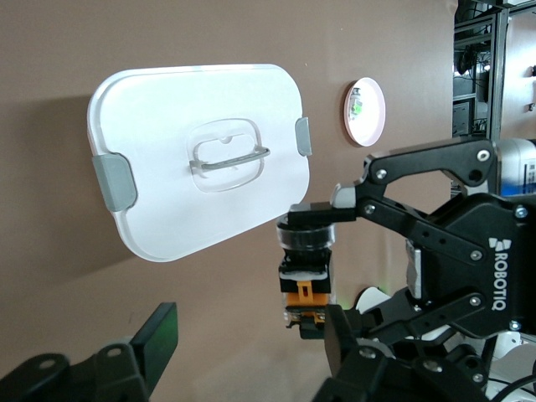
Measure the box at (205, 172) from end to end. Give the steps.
Physical size ≈ 23.8 cm
Edge pixels: (187, 66), (217, 242)
Size in pixels = sqrt((217 - 187)^2 + (242 - 66)^2) = 179 px
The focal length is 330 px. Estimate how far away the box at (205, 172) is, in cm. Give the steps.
Distance from the camera = focal length * physical size / size in pixels = 330 * 23.8 / 179 = 43.9 cm
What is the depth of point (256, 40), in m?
0.65
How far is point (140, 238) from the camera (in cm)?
39.2
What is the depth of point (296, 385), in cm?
86.4
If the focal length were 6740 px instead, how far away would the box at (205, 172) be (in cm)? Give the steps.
Distance from the camera = focal length * physical size / size in pixels = 6740 * 23.8 / 179 = 896.2 cm
